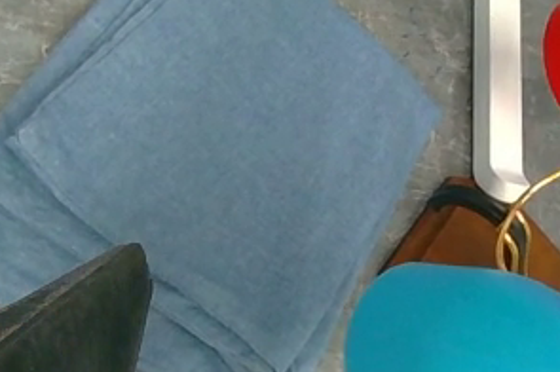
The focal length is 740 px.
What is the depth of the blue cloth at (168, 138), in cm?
40.6
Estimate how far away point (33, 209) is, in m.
0.348
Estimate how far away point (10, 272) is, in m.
0.348
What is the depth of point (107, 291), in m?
0.125
